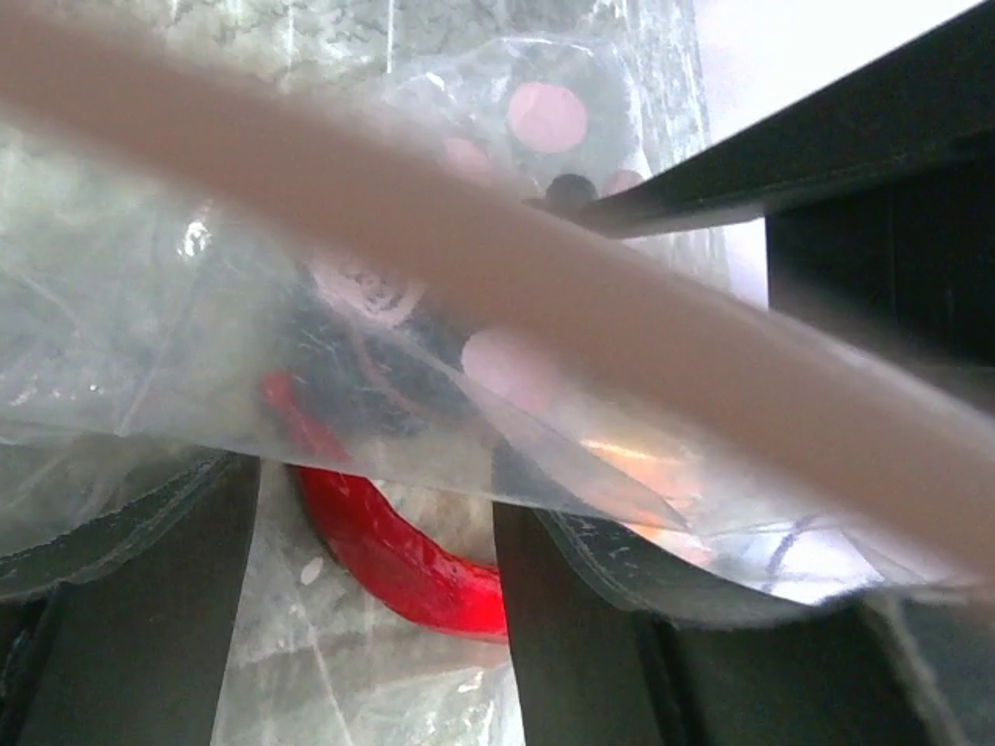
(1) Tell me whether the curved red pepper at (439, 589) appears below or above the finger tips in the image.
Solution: Below
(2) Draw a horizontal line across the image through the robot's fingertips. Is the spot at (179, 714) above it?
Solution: No
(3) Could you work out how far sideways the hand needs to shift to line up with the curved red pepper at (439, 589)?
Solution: Right by 0.016 m
